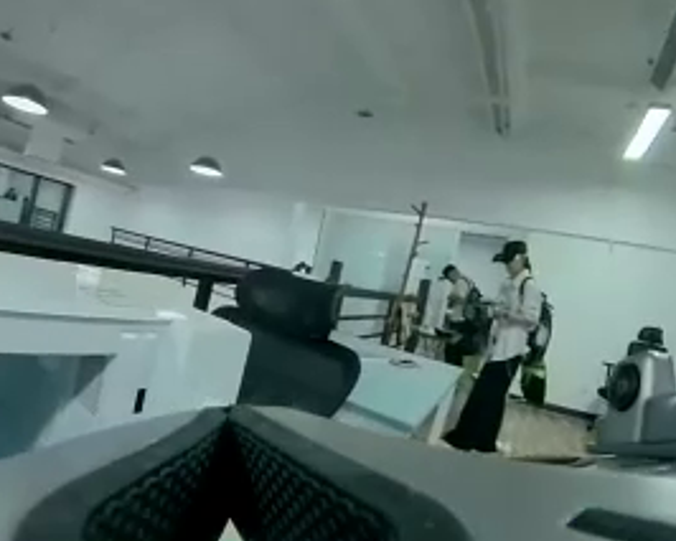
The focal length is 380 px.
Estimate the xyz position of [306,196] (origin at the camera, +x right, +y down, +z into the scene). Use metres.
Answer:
(-0.436, -1.067, 5.558)

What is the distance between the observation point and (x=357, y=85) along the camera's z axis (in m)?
4.562

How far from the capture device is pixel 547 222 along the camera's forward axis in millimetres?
5036

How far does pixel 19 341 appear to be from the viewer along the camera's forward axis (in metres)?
0.193

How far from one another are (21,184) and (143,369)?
21.448 feet

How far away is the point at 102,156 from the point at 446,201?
207.28 inches

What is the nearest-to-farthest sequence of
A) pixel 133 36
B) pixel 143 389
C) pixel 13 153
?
1. pixel 143 389
2. pixel 133 36
3. pixel 13 153

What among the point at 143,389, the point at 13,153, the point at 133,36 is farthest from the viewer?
the point at 13,153

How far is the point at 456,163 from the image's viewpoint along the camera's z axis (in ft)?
17.358

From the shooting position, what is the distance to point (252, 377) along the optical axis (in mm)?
893

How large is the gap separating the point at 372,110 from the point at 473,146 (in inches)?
57.69

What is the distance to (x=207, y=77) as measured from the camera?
4325 mm

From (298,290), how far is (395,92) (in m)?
4.440

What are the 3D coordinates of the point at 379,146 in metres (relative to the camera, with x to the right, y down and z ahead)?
(0.644, -1.753, 5.465)

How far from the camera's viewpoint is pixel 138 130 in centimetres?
520.3

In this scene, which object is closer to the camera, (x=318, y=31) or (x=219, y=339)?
(x=219, y=339)

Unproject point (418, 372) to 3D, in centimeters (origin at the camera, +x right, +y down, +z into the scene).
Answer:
(35.5, 44.0, 173.2)

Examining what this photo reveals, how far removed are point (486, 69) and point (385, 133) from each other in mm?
1878

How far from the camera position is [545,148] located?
5.025 metres

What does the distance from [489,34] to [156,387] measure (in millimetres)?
3976

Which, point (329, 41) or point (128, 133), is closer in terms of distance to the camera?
point (329, 41)

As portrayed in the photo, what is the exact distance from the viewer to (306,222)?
571.8 cm
